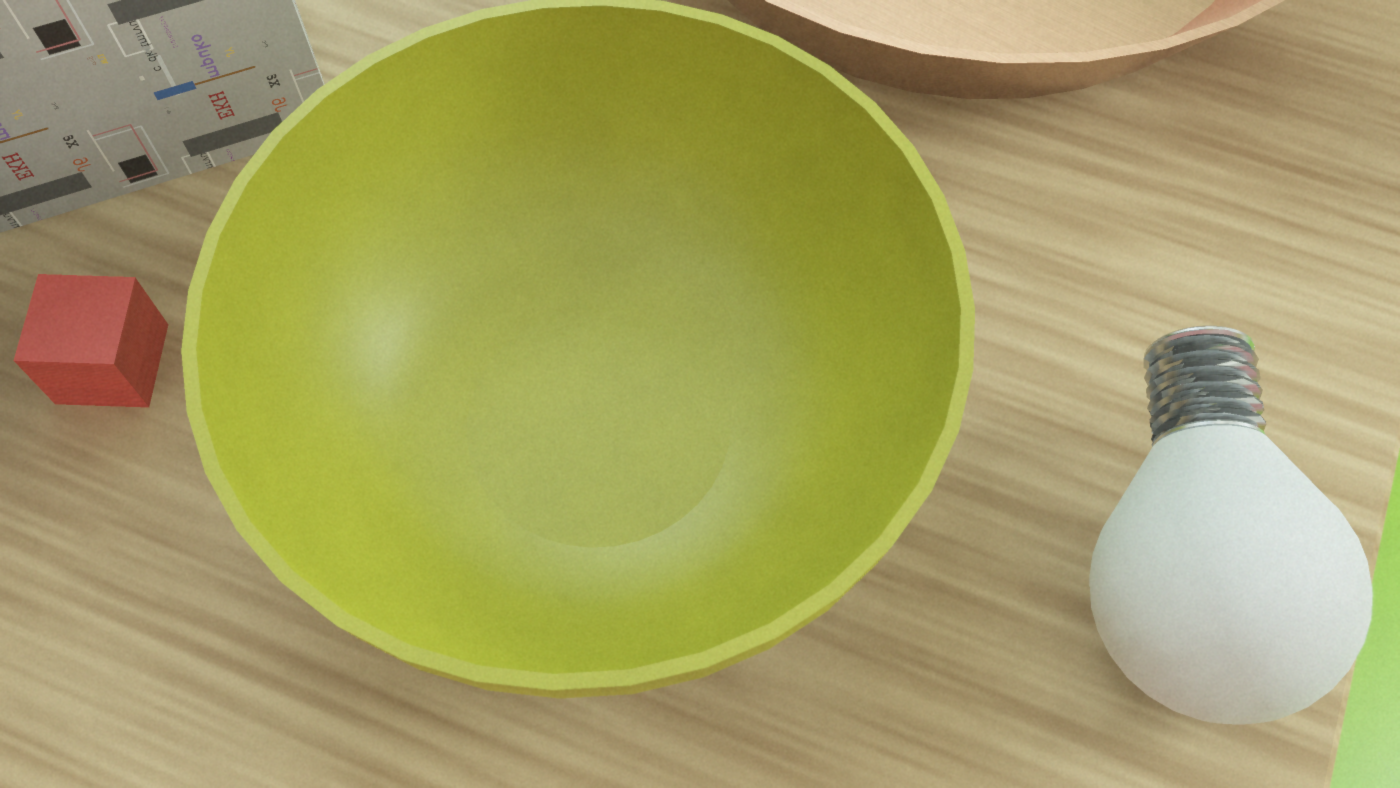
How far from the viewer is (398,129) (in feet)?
1.111

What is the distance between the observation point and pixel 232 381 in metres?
0.304

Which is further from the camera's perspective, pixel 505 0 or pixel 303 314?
pixel 505 0

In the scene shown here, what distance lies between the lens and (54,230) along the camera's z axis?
1.244ft

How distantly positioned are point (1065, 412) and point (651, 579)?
115 millimetres

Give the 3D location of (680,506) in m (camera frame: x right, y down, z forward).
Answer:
(-0.005, 0.028, 0.340)

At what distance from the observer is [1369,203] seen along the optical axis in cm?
38.5

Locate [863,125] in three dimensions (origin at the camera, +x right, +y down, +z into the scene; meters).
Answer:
(0.038, -0.062, 0.320)

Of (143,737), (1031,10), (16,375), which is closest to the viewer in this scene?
(143,737)

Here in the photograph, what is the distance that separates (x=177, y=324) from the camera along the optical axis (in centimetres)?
36.7

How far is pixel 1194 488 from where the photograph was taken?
0.292 meters

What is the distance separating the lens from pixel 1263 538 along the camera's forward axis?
11.03 inches

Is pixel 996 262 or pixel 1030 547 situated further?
pixel 996 262

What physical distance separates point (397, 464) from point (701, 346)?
8.2cm

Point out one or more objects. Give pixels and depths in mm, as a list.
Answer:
- cube (92, 340): 337 mm
- bowl (579, 345): 360 mm

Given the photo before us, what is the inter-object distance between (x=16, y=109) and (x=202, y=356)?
10.3 cm

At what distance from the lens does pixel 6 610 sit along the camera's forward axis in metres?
0.332

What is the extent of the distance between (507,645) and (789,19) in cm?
17.8
